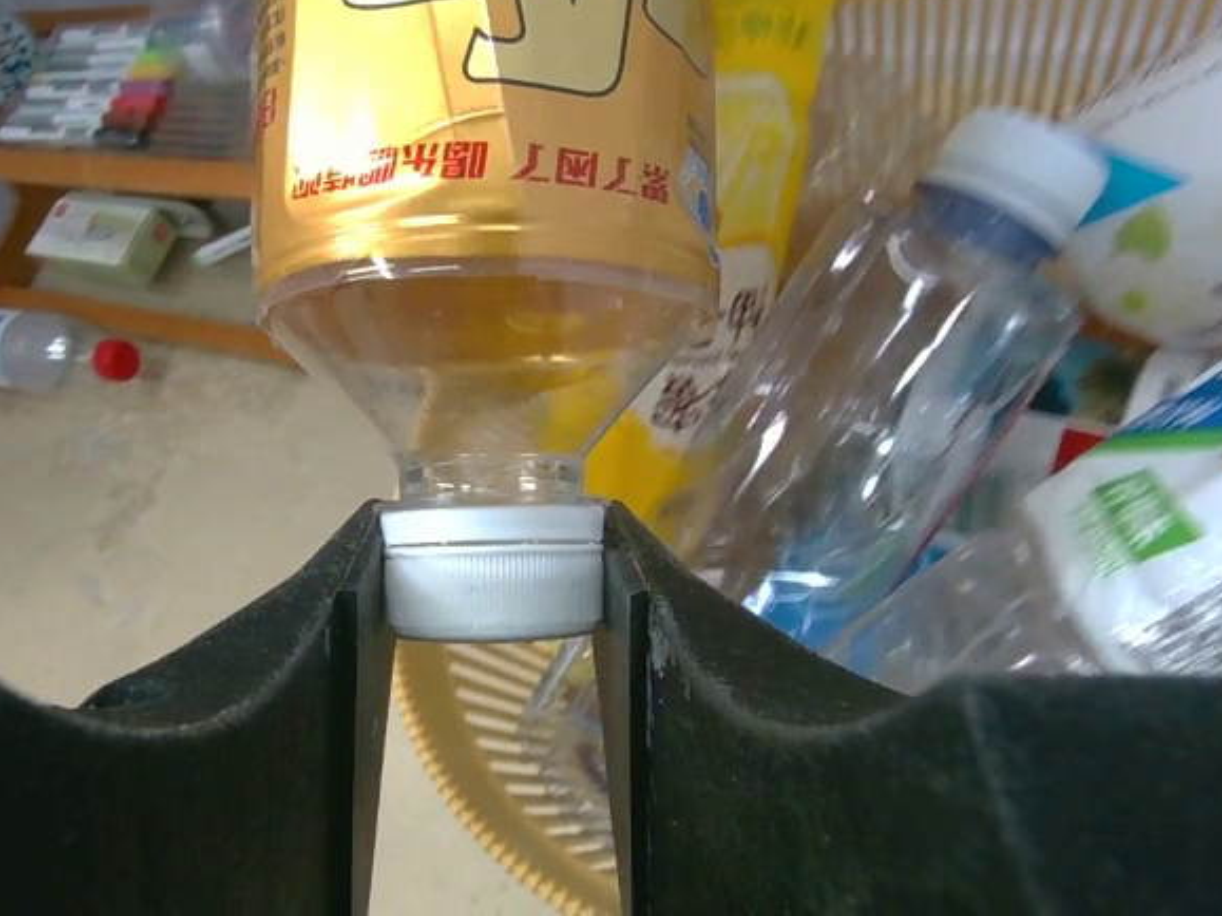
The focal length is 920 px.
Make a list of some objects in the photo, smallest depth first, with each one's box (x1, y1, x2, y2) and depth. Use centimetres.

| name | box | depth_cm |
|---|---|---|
| clear plastic bottle | [663, 110, 1108, 648] | 19.5 |
| marker pen | [40, 51, 144, 74] | 59.4 |
| small white box | [25, 192, 211, 285] | 69.3 |

